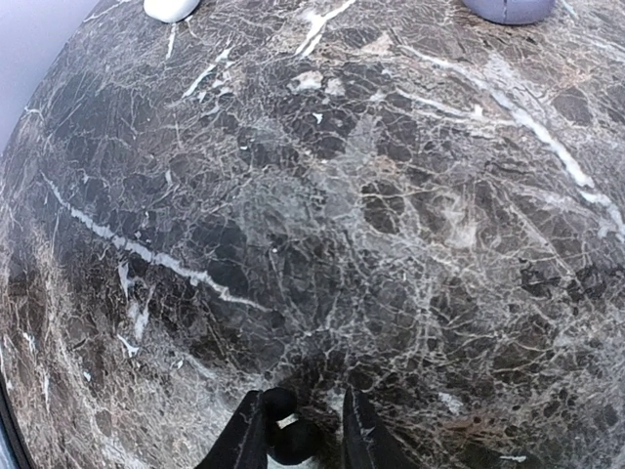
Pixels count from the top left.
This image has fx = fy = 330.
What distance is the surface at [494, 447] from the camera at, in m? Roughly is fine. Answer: Approx. 0.08 metres
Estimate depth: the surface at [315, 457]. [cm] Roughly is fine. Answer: Approx. 10 centimetres
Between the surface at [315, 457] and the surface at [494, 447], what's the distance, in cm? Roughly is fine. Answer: Approx. 6 centimetres
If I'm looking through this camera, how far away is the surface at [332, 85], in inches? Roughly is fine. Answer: Approx. 5 inches
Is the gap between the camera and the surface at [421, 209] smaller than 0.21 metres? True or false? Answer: True
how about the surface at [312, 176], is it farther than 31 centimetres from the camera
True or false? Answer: False
